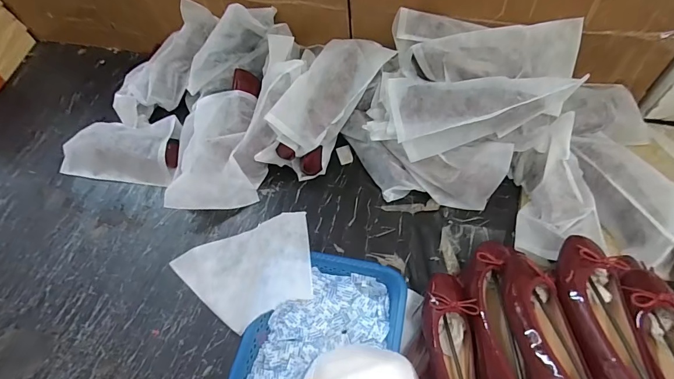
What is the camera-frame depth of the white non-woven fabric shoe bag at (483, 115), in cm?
66.4
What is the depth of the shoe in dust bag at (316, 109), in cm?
76.4
